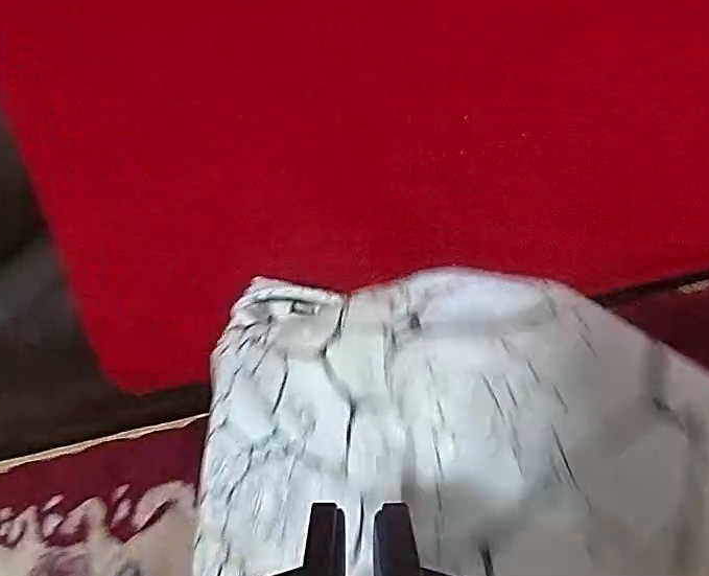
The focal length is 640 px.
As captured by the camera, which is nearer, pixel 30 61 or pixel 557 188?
pixel 557 188

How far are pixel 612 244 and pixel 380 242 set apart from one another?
127 mm

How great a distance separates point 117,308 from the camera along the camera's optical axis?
43.5 cm

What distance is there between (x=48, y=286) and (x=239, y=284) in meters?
0.19

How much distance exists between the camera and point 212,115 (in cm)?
37.2

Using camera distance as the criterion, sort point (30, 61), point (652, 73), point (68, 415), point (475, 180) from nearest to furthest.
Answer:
point (652, 73), point (475, 180), point (30, 61), point (68, 415)

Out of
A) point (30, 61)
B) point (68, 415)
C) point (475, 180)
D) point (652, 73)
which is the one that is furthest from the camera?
point (68, 415)

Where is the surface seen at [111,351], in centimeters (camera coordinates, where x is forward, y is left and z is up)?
(44.8, 17.8, -4.4)

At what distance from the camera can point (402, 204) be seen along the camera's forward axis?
0.35m

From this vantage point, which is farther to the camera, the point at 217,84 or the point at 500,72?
the point at 217,84

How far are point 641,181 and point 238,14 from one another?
0.785 ft

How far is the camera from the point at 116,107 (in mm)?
392

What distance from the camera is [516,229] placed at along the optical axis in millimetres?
330

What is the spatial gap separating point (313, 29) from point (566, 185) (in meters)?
0.16

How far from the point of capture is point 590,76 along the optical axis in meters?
0.29

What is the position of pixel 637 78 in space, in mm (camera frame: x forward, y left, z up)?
(280, -136, 103)

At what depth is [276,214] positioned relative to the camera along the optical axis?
376mm

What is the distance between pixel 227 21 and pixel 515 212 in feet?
0.65

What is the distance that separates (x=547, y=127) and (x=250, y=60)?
171mm

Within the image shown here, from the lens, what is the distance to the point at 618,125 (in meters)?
0.29

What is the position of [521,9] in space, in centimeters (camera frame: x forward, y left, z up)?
(29.2, -8.2, 13.9)

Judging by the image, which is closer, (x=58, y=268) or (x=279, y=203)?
(x=279, y=203)

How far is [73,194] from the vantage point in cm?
42.6
